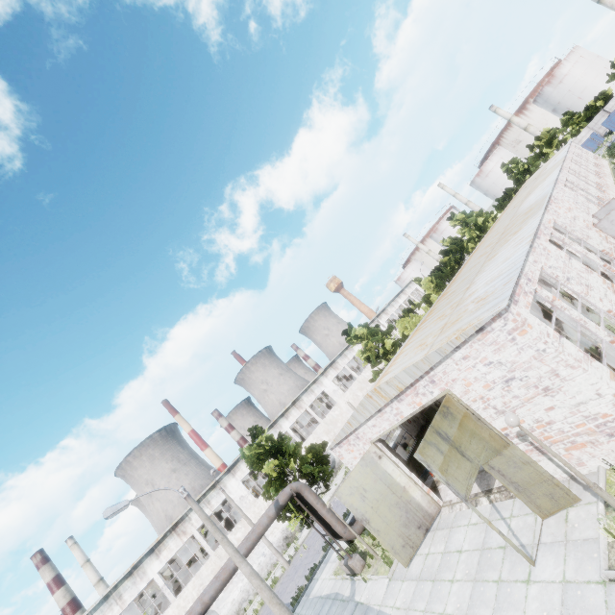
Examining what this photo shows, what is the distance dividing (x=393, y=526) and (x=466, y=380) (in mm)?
7794

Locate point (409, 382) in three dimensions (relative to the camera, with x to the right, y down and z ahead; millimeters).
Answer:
(3671, 2706, 11031)

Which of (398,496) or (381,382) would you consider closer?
(381,382)

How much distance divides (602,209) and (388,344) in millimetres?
16460

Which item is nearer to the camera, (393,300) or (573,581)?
(573,581)

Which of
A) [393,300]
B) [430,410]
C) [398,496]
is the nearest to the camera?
[398,496]

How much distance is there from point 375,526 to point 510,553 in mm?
5418

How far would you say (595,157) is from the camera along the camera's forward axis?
38281 millimetres

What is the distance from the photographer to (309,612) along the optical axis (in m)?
17.0

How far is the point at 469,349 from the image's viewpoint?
931cm

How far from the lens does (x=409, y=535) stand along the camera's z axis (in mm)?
12961

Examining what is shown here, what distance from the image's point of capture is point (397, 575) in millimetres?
12859

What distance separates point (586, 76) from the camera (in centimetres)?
7344

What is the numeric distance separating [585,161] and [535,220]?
27758mm

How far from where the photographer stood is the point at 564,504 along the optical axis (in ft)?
27.6

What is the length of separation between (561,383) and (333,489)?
31.1m

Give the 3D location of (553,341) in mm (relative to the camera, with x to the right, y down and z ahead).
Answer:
(6366, 884, 7973)

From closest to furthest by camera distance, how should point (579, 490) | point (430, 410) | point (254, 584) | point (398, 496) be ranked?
point (579, 490) < point (254, 584) < point (398, 496) < point (430, 410)

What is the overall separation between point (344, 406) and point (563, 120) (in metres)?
73.9

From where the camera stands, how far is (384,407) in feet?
42.1

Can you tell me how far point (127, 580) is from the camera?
26.2 metres

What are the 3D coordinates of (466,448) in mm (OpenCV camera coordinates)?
(4901, 4338, 9477)

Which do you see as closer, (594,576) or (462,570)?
(594,576)
